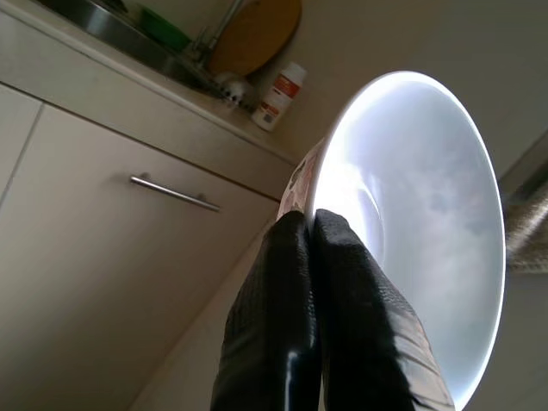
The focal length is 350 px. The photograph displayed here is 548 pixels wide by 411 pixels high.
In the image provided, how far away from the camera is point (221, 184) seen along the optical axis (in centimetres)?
57.9

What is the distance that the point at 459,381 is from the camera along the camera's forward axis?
0.490ft

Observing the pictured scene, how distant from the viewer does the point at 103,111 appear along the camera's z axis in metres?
0.446

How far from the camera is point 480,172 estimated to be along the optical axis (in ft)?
0.542

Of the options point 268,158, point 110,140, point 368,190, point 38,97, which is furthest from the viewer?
point 268,158

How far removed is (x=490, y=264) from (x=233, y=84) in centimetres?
68.3

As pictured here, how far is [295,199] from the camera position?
104 millimetres

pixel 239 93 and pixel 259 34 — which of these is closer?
pixel 239 93

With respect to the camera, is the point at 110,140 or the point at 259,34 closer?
the point at 110,140

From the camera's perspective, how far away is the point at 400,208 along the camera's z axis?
17.7cm

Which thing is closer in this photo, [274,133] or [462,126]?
[462,126]

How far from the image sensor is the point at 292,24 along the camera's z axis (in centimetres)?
80.3

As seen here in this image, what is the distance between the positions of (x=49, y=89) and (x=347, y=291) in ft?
1.542

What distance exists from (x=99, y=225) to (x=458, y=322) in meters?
0.522

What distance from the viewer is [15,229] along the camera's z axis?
0.500m

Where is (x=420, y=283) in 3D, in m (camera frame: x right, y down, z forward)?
(0.074, 0.040, 0.178)

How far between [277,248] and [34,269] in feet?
2.020

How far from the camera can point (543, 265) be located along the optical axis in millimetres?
299

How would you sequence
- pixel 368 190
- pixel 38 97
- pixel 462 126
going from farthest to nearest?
1. pixel 38 97
2. pixel 368 190
3. pixel 462 126

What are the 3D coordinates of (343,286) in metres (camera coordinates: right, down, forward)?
(0.013, 0.015, 0.064)

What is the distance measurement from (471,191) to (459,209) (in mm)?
11

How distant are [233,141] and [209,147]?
0.038 meters

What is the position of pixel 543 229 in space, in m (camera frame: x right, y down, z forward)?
(0.242, 0.022, 0.311)
